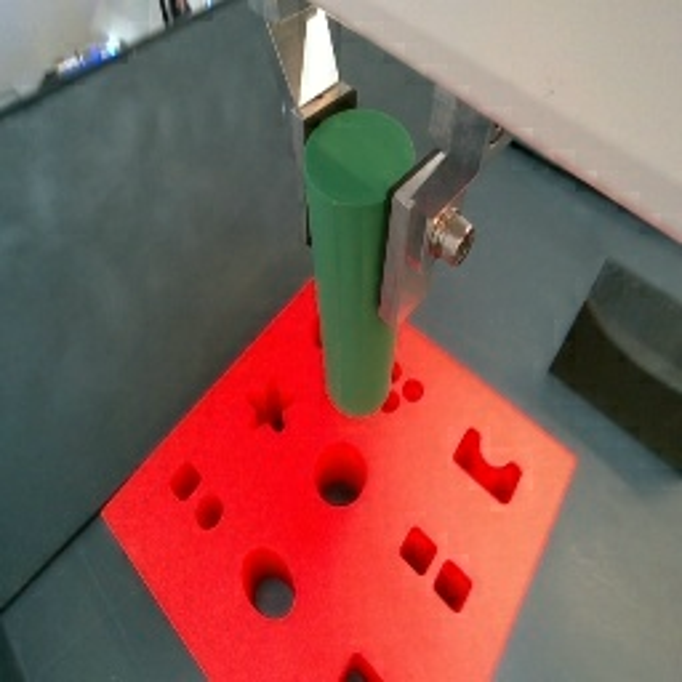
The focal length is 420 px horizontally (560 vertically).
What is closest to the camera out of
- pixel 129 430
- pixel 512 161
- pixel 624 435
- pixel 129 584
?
pixel 129 584

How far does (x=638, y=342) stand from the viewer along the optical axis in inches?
15.36

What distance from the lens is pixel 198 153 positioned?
35.7 cm

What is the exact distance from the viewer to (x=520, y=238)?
46.7 cm

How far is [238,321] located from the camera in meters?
0.38

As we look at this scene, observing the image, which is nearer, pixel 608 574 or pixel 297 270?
pixel 608 574

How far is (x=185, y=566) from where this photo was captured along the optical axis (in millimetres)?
256

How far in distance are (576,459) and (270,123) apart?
1.147ft

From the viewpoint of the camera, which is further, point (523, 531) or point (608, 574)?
point (608, 574)

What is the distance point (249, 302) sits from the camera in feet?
1.26

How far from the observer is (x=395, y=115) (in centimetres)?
47.5

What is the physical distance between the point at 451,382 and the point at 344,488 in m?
0.10

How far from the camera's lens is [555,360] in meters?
0.37

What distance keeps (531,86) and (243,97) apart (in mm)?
361

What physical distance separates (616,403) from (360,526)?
0.790ft

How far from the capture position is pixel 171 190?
344 mm

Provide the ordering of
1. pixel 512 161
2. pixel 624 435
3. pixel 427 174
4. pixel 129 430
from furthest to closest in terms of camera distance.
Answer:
pixel 512 161 > pixel 624 435 > pixel 129 430 > pixel 427 174

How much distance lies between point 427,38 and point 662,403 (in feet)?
1.15

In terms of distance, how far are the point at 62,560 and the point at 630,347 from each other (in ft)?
1.64

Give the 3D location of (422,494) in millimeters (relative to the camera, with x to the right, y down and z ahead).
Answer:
(59, 75, 277)

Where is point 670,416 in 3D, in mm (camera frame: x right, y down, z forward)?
(261, 42, 320)

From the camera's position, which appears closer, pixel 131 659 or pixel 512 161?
pixel 131 659

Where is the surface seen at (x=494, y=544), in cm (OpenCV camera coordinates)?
(10.1, 9.5, 26.1)
